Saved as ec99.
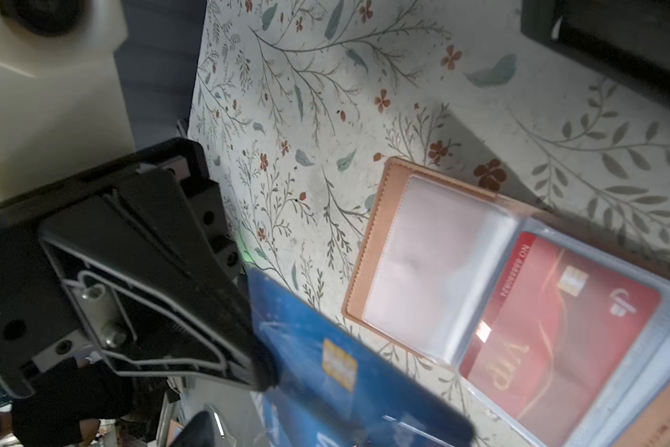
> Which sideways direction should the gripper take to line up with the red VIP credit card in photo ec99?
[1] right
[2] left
1
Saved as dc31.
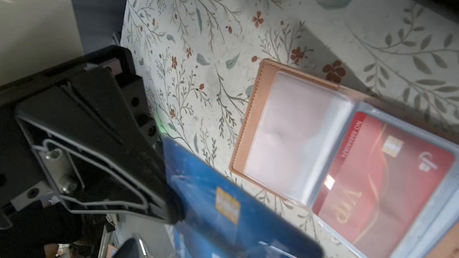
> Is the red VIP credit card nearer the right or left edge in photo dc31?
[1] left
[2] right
2
